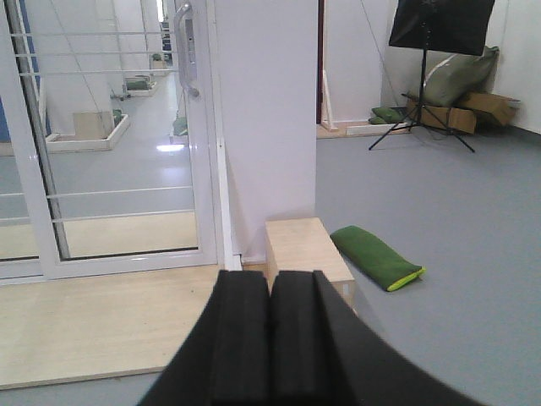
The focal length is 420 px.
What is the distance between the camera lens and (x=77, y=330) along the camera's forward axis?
1.459 meters

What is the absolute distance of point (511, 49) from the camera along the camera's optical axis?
3747 millimetres

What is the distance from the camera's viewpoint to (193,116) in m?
1.606

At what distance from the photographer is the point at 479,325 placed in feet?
4.842

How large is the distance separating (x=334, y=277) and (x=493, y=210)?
1459mm

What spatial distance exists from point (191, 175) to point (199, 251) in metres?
0.347

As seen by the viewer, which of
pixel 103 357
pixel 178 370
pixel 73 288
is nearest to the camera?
pixel 178 370

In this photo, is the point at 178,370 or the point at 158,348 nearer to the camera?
the point at 178,370

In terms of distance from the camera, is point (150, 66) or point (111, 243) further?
point (111, 243)

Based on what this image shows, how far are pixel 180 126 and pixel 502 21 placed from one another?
3520 millimetres

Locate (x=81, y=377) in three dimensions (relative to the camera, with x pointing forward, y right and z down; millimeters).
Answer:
(1268, -574, 564)

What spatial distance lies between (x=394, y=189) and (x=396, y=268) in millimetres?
1083

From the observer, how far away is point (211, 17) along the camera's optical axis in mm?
1505

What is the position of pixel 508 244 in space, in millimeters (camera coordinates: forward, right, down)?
(2007, 1115, 261)

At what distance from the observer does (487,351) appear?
135.6 cm

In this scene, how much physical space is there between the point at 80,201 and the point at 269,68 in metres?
0.910

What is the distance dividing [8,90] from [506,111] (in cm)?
370.9

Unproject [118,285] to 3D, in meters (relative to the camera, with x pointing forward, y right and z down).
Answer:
(1.713, -0.626, 0.390)

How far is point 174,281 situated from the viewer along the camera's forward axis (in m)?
1.735

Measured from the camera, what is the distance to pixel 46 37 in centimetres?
145.6

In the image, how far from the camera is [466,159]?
326.0cm

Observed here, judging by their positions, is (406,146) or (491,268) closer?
(491,268)

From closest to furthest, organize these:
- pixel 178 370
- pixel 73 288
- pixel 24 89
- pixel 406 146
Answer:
pixel 178 370 < pixel 24 89 < pixel 73 288 < pixel 406 146
